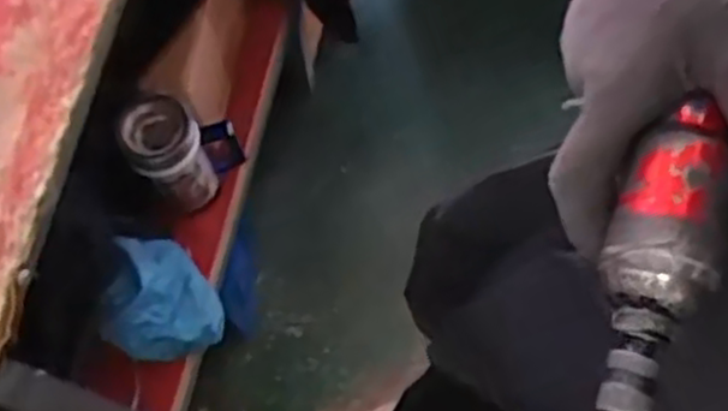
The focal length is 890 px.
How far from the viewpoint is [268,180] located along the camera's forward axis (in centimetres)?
134.7

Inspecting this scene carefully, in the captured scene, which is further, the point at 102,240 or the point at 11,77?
the point at 102,240

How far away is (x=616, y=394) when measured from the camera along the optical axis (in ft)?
1.009

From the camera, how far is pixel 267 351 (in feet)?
4.334

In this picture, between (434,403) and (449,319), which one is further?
(434,403)

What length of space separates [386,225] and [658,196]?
3.619ft

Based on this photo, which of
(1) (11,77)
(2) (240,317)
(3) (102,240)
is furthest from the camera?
(2) (240,317)

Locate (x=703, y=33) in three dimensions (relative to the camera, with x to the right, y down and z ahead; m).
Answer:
(0.113, -0.057, 0.296)

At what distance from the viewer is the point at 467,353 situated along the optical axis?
0.668 metres

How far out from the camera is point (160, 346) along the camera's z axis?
969 mm

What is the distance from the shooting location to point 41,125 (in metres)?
0.558

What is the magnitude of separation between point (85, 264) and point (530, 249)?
1.807 ft

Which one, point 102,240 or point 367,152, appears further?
point 367,152

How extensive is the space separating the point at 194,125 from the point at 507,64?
64.7cm

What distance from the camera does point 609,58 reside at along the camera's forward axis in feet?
1.030

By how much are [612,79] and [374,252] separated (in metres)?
1.099

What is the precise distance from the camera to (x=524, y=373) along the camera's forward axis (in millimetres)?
643

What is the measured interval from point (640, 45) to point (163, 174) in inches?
28.14

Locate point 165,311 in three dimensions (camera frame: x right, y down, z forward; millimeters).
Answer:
(-216, 116, 970)

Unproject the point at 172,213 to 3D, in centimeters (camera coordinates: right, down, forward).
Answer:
(-22.7, 0.9, 105.6)

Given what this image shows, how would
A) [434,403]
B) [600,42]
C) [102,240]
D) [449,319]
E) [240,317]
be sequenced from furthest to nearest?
[240,317] → [434,403] → [102,240] → [449,319] → [600,42]

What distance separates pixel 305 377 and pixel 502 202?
0.821m

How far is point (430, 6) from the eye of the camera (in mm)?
1378
